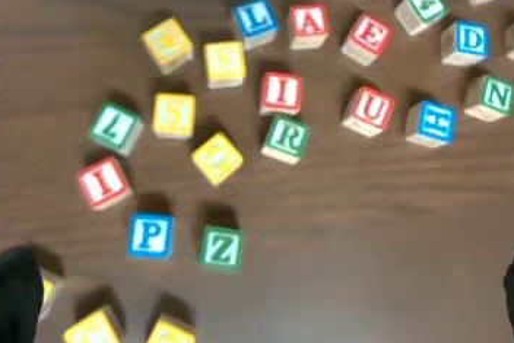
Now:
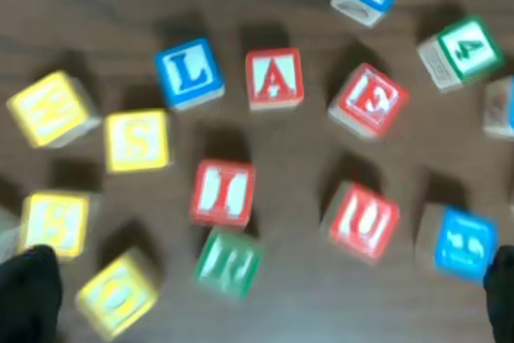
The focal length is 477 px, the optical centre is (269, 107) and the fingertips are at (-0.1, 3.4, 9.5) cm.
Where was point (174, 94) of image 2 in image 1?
[246, 31]
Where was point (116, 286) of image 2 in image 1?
[216, 151]
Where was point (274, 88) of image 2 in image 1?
[309, 27]
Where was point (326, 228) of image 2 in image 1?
[346, 120]
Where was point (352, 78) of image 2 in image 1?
[357, 23]
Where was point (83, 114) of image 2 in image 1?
[189, 44]
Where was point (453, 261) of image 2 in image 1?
[430, 133]
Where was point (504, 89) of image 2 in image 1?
[451, 30]
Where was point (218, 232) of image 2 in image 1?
[279, 118]
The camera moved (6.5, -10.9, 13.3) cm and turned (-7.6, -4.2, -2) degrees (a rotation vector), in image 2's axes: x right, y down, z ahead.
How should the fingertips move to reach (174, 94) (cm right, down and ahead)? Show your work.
Same point in image 1: (246, 31)
Lens distortion: small
Corrected for the turn = (246, 31) rotated by (7.6, 4.2, 2) degrees = (285, -36)
Disparity in y = -36 - 94 = -130 px
Pixels from centre = -36 - 107 = -143 px
Depth = (focal length * move down - pixels from centre * move ahead) / disparity = (477 * (-10.9) - (-143) * 13.3) / (-130) = (-5199.3 - (-1901.9)) / (-130) = -3297.4 / (-130) = 25.4 cm
Right of the camera = (x - centre x) * depth / focal length = (174 - 269) * 25.4 / 477 = -5.1 cm
Down from the camera = (y - centre y) * depth / focal length = (94 - 107) * 25.4 / 477 = -0.7 cm
Offset = (right, down, depth) - fingertips = (-5.1, -0.7, 25.4) - (-0.1, 3.4, 9.5) = (-5.0, -4.1, 15.9) cm
Between the fingers? no
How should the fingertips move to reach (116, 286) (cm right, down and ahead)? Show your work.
Same point in image 1: (216, 151)
Lens distortion: small
Corrected for the turn = (216, 151) rotated by (7.6, 4.2, 2) degrees = (251, 86)
Disparity in y = 86 - 286 = -200 px
Pixels from centre = 86 - 107 = -21 px
Depth = (focal length * move down - pixels from centre * move ahead) / disparity = (477 * (-10.9) - (-21) * 13.3) / (-200) = (-5199.3 - (-279.3)) / (-200) = -4920 / (-200) = 24.6 cm
Right of the camera ≈ -8.0 cm
Down from the camera ≈ 9.4 cm
Offset = (right, down, depth) - fingertips = (-8.0, 9.4, 24.6) - (-0.1, 3.4, 9.5) = (-7.9, 6.0, 15.1) cm
Between the fingers? no
